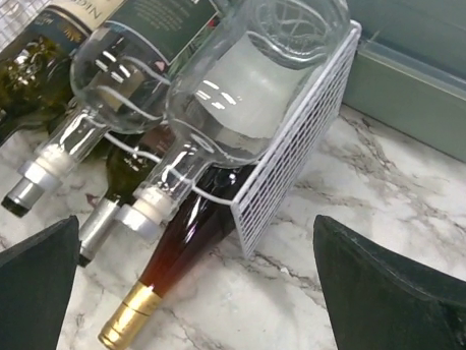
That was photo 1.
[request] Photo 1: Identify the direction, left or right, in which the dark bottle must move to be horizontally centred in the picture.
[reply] right
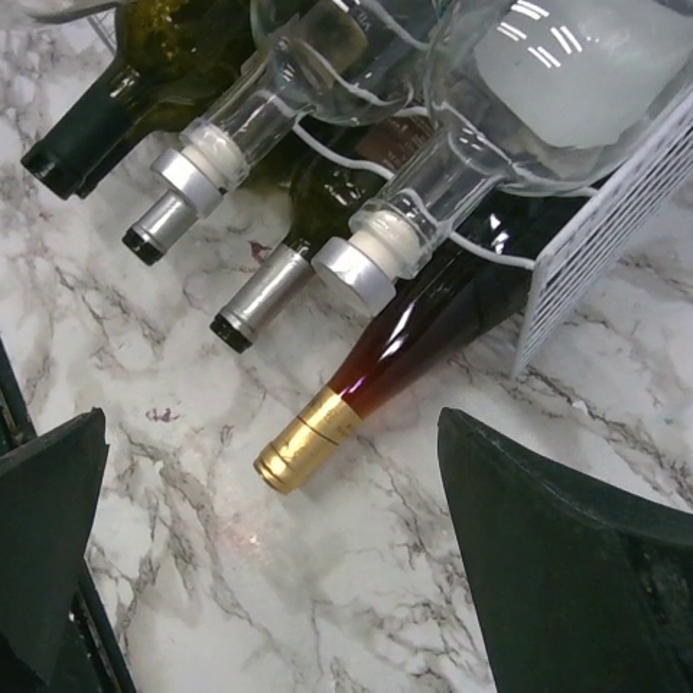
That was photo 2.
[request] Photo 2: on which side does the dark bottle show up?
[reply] left
